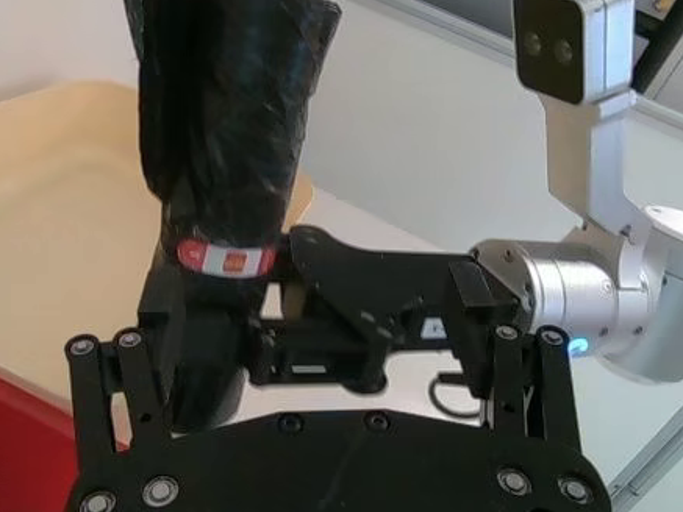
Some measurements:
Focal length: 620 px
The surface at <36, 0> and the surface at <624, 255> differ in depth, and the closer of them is the surface at <624, 255>.
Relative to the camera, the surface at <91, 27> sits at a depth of 560 millimeters.
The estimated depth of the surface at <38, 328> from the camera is 427 millimeters.
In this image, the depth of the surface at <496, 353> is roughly 152 millimeters.
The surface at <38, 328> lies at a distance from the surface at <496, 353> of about 373 millimeters.
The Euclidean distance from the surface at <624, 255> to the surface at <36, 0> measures 467 millimeters.
